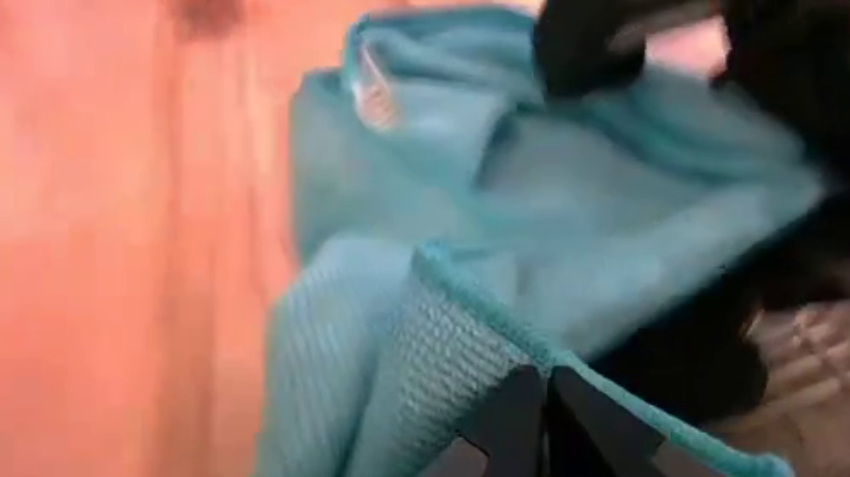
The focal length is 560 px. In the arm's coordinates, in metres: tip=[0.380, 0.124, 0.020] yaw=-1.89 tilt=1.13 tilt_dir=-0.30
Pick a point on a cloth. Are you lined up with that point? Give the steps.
Cloth: pixel (515, 219)
Where the gripper would land, going straight down: (557, 396)
Gap right in the image ≈ -0.009 m
Gap up in the image ≈ 0.077 m
Image right, in the arm's axes = (cos(yaw), sin(yaw)) = (cos(-1.89), sin(-1.89)) = (-0.314, -0.949)
Image up, in the arm's axes = (-sin(yaw), cos(yaw)) = (0.949, -0.314)
Move = gap right * image right + gap up * image up = -0.009 * (-0.314, -0.949) + 0.077 * (0.949, -0.314) = (0.076, -0.016) m
Goal = tip + move = (0.380, 0.124) + (0.076, -0.016) = (0.456, 0.108) m
Length of the move = sqrt(0.076^2 + (-0.016)^2) = 0.078 m
Lined up (within 0.02 m)? 0.078 >= 0.02, so no
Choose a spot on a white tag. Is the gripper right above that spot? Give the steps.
White tag: pixel (375, 105)
Where the gripper would land, going straight down: (557, 396)
Gap right in the image ≈ -0.058 m
Gap up in the image ≈ 0.126 m
Image right, in the arm's axes = (cos(yaw), sin(yaw)) = (cos(-1.89), sin(-1.89)) = (-0.314, -0.949)
Image up, in the arm's axes = (-sin(yaw), cos(yaw)) = (0.949, -0.314)
Move = gap right * image right + gap up * image up = -0.058 * (-0.314, -0.949) + 0.126 * (0.949, -0.314) = (0.138, 0.015) m
Goal = tip + move = (0.380, 0.124) + (0.138, 0.015) = (0.518, 0.139) m
Length of the move = sqrt(0.138^2 + 0.015^2) = 0.139 m
Lined up (within 0.02 m)? 0.139 >= 0.02, so no
